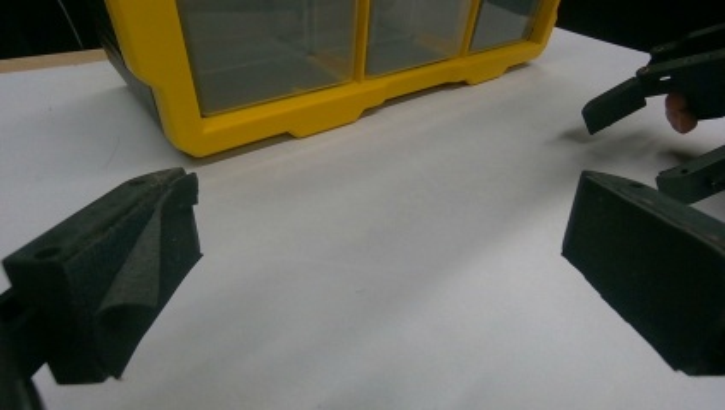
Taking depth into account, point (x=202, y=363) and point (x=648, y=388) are 16.7cm apart.
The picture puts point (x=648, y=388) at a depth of 14.0cm.
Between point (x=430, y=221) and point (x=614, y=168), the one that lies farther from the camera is point (x=614, y=168).
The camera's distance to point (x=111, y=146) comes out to 23.3cm.
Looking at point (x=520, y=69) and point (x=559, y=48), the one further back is point (x=559, y=48).
